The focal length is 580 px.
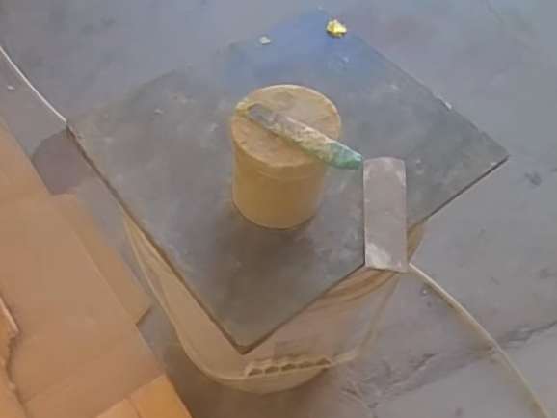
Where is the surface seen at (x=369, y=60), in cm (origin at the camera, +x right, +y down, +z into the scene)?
(10.0, -16.3, 63.3)

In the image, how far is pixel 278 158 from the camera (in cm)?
42.5

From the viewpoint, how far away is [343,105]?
0.582m

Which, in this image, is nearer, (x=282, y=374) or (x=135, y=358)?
(x=282, y=374)

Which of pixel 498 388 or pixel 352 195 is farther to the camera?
pixel 498 388

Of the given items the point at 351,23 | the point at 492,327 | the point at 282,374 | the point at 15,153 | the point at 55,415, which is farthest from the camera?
the point at 351,23

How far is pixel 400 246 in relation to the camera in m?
0.502

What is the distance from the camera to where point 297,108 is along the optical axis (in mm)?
454

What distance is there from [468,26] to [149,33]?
682 millimetres

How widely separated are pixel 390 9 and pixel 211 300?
99.8cm

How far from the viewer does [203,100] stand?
57.5 centimetres

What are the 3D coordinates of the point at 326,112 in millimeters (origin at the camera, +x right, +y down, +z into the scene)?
(37, -76, 451)

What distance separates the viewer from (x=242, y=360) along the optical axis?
64.3cm

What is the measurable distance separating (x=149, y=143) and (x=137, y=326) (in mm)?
392

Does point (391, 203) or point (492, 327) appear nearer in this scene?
point (391, 203)

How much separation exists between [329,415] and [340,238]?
382 mm

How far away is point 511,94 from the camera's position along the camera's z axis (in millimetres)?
1139

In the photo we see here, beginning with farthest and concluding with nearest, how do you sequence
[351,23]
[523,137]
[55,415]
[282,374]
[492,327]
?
[351,23] > [523,137] > [492,327] > [55,415] > [282,374]

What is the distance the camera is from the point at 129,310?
851 mm

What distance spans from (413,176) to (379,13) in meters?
0.816

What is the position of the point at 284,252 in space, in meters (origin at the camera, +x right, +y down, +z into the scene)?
(0.005, 0.037, 0.488)

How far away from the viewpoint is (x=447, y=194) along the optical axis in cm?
54.2

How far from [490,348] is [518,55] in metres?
0.686
